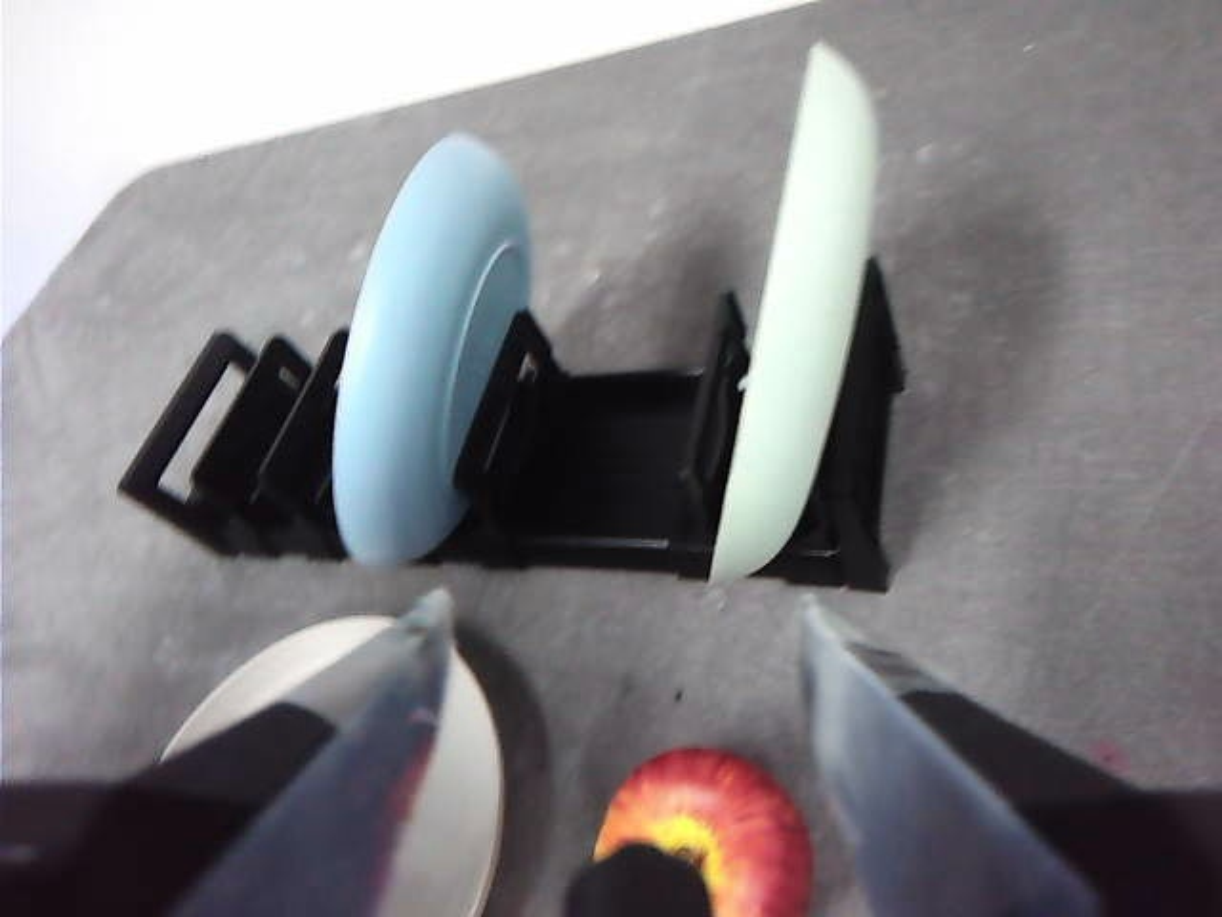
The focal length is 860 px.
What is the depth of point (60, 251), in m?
0.992
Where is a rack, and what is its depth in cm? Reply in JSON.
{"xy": [611, 461], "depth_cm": 45.7}
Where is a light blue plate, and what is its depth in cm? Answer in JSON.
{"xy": [430, 346], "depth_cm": 32.0}
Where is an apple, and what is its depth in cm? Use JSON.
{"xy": [716, 820], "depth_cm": 27.8}
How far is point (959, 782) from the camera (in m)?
0.083
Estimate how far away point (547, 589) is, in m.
0.432
